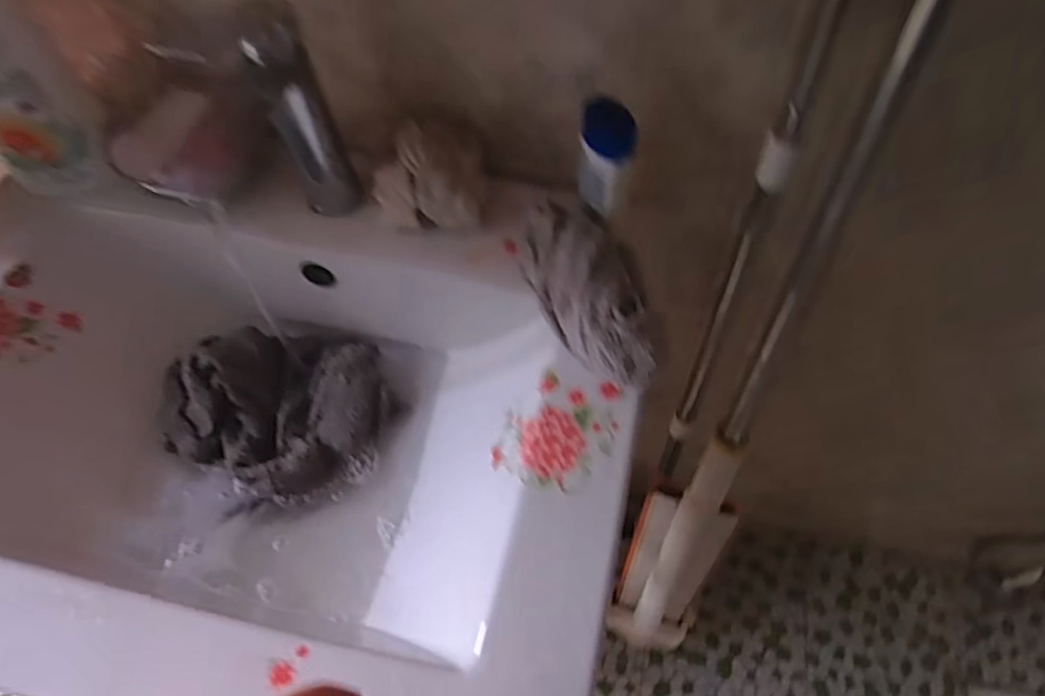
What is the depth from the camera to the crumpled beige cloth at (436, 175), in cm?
51.0
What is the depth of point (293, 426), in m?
0.516
